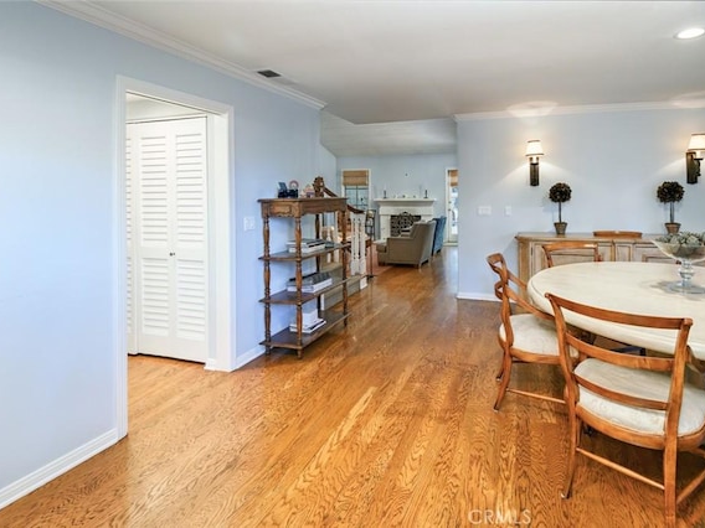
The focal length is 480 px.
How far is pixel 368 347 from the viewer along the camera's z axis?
4.12m

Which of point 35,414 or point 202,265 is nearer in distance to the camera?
point 35,414

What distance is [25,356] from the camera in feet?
6.78

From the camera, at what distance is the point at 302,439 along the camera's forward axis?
254 centimetres

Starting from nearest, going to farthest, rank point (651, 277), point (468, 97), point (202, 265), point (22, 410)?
1. point (22, 410)
2. point (651, 277)
3. point (202, 265)
4. point (468, 97)

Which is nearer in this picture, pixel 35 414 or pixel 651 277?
pixel 35 414

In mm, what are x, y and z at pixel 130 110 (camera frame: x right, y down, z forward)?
(-1720, -1189, 3692)

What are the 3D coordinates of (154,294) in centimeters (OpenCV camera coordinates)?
(-159, 24, 382)

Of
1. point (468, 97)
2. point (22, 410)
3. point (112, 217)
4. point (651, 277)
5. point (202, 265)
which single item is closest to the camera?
point (22, 410)

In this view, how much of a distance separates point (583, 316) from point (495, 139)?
157 inches

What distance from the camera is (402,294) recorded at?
638cm

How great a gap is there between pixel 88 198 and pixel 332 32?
1600 millimetres

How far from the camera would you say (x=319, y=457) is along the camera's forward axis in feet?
7.71

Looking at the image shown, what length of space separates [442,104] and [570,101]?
1274 mm

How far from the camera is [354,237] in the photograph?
6.92m

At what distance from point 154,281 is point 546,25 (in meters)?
3.24

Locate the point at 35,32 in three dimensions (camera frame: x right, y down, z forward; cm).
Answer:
(-138, -101, 206)

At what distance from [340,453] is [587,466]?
117 cm

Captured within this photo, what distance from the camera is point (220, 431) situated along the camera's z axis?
103 inches

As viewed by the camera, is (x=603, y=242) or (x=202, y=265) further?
(x=603, y=242)

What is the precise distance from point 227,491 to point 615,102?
16.7 ft

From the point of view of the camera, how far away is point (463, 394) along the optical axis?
10.1 ft

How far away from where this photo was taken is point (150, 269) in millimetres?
3813
